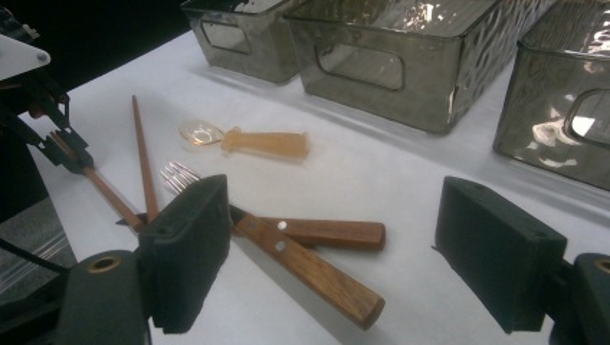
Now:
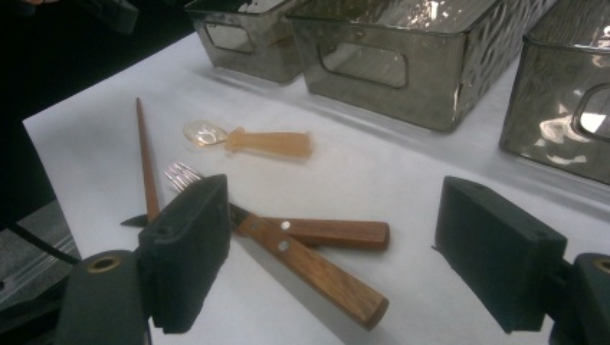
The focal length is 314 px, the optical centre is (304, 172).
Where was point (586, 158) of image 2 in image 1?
[577, 161]
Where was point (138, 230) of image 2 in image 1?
[136, 230]
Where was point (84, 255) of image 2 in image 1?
[80, 255]
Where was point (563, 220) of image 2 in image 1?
[554, 222]
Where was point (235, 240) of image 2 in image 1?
[233, 240]
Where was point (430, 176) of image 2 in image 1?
[426, 177]
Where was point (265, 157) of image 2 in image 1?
[262, 157]
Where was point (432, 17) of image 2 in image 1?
[427, 20]
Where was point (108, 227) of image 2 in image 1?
[103, 227]
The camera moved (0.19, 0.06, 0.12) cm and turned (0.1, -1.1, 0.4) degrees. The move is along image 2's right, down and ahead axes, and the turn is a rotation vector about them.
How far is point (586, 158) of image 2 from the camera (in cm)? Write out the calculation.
In image 1: (577, 161)
Lens distortion: small
Corrected for the turn = (577, 161) rotated by (-0.1, 1.1, -0.4) degrees = (588, 159)
Parallax in x = 588 - 586 = 2 px, too small to triangulate
Depth by eye ≈ 17.1 cm
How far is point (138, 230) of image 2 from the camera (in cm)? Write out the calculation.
In image 1: (136, 230)
Lens distortion: small
Corrected for the turn = (136, 230) rotated by (-0.1, 1.1, -0.4) degrees = (144, 231)
Parallax in x = 144 - 138 = 6 px, too small to triangulate
Depth by eye ≈ 23.7 cm
